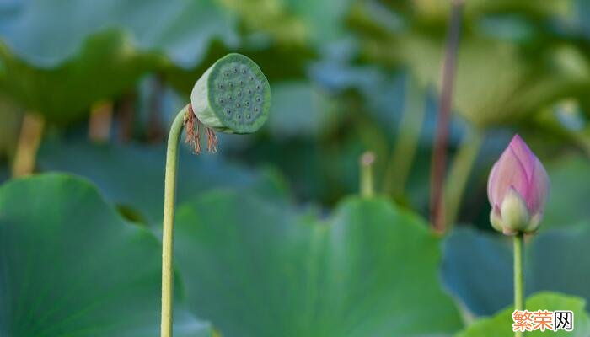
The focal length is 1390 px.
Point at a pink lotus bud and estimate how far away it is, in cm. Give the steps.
Position in the image: (517, 189)
Opposite edges: (513, 233), (520, 137)
Apparent size = √((520 - 513)² + (233 - 137)²) = 96 px
Actual size ≈ 10.5 cm
Depth = focal length × actual size / apparent size = 1390 × 10.5 / 96 = 152.0 cm
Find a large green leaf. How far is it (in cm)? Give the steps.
Position in the image: (147, 174)
Opposite edges: (38, 161), (284, 188)
Apparent size = √((284 - 38)² + (188 - 161)²) = 247 px
Actual size ≈ 47.8 cm
Depth = focal length × actual size / apparent size = 1390 × 47.8 / 247 = 269.0 cm
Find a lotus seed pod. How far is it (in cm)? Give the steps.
Position in the image: (232, 95)
Opposite edges: (201, 121), (261, 72)
Apparent size = √((261 - 201)² + (121 - 72)²) = 77 px
Actual size ≈ 7.8 cm
Depth = focal length × actual size / apparent size = 1390 × 7.8 / 77 = 140.8 cm
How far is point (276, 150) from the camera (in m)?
3.909
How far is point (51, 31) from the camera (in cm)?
281.0
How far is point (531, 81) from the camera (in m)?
2.974
